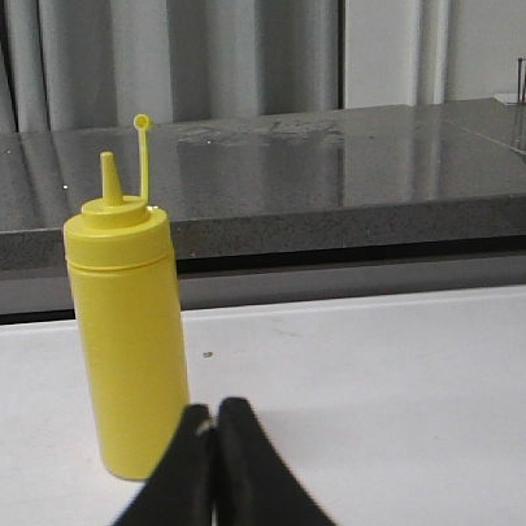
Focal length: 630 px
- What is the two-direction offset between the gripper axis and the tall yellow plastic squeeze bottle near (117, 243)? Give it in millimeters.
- In the gripper's own frame, pointing the fingers straight at the tall yellow plastic squeeze bottle near (117, 243) calls for a shift of 54 millimeters to the left and 30 millimeters down.
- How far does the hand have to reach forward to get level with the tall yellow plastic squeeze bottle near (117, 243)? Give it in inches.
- The tall yellow plastic squeeze bottle near (117, 243) is 8.7 inches ahead.
